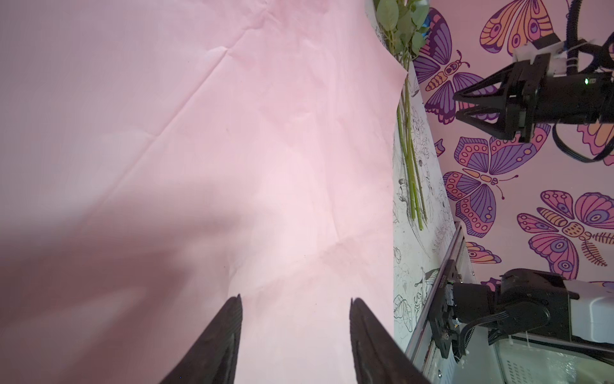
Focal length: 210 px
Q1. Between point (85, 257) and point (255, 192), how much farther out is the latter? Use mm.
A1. From the camera, point (255, 192) is more distant than point (85, 257) by 62mm.

